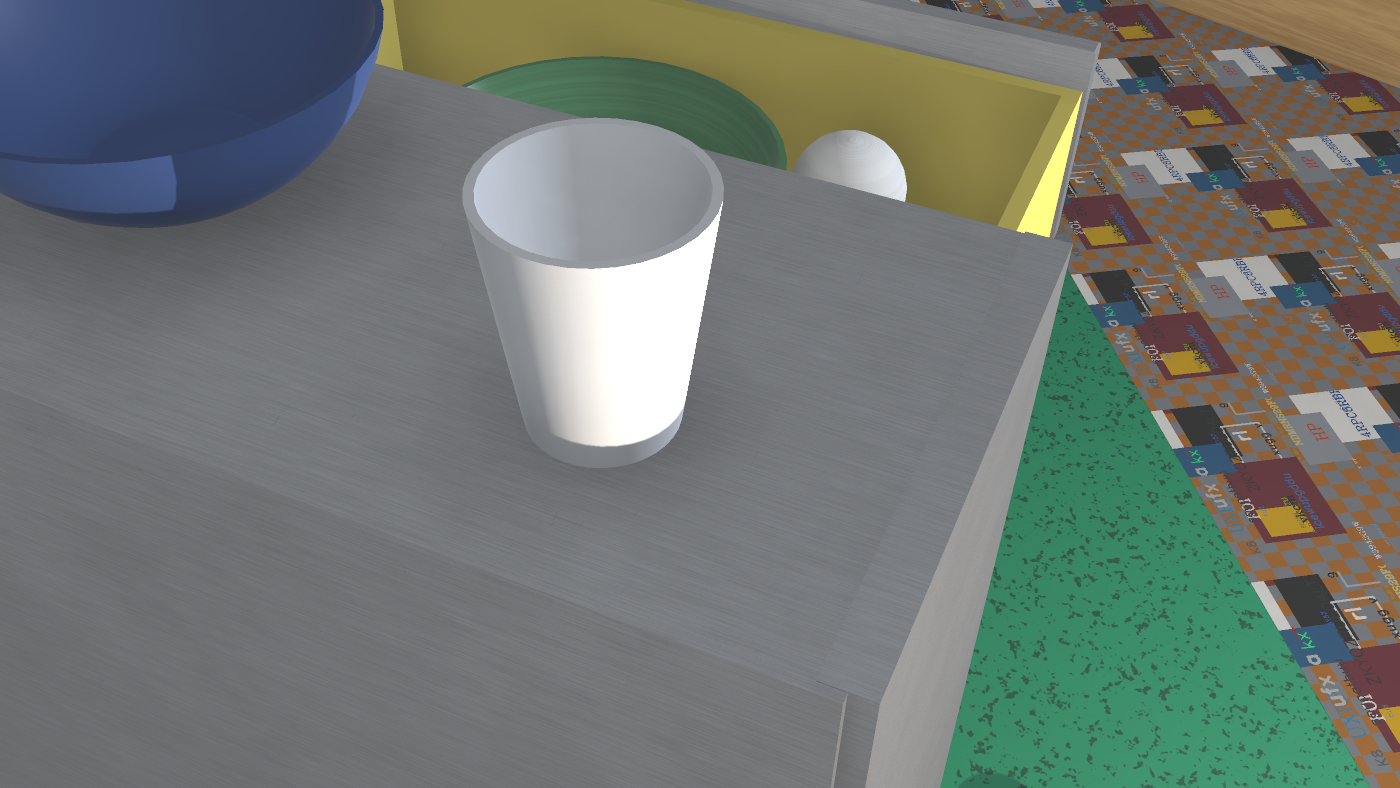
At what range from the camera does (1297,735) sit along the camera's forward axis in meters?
0.967

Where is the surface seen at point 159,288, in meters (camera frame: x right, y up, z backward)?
(-0.181, 0.035, -0.472)

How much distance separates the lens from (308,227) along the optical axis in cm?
49.8

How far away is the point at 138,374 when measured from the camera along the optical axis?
441 millimetres

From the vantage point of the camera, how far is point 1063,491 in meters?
1.131

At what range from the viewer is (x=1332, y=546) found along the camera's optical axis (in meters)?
2.230

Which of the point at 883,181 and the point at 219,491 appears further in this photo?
the point at 883,181

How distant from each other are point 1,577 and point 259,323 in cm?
16.3

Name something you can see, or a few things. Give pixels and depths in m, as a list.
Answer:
- cup (596, 317): 0.364 m

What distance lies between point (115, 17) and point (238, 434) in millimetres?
219

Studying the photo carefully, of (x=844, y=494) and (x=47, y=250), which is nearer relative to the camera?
(x=844, y=494)

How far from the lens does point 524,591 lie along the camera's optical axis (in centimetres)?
38.4

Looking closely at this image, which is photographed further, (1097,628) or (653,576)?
(1097,628)

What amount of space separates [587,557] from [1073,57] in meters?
0.377

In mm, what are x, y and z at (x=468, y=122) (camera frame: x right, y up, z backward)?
(-90, 106, -549)

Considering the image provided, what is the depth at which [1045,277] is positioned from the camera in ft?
1.584

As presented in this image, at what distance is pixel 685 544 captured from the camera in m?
0.393

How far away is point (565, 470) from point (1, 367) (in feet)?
0.604
